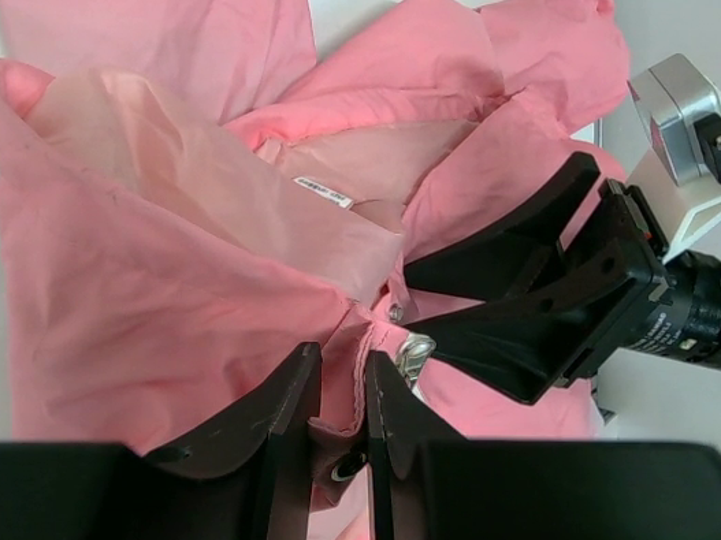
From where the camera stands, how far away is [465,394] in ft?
1.209

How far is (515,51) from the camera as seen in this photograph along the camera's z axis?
47.0 centimetres

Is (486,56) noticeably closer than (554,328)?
No

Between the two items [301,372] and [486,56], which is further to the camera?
[486,56]

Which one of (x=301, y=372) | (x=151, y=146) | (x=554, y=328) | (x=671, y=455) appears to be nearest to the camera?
(x=671, y=455)

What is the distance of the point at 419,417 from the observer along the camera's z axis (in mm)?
92

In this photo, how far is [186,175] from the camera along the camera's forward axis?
8.44 inches

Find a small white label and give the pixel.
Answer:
(323, 192)

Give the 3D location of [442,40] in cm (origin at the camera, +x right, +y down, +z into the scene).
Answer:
(5.8, -16.1, 38.5)

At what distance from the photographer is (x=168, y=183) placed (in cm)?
21.1

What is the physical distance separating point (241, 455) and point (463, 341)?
211mm

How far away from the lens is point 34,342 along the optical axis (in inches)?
7.49

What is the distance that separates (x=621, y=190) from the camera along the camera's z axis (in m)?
0.267

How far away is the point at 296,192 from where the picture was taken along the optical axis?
0.734 feet

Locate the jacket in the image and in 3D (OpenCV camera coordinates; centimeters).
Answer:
(144, 306), at (-7.3, 1.2, 18.0)

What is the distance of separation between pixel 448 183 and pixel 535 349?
12.6cm

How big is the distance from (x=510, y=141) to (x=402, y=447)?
13.66 inches

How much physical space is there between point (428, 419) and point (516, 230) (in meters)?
0.217

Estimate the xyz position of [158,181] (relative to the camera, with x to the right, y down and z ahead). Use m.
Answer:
(-0.079, -0.034, 0.211)
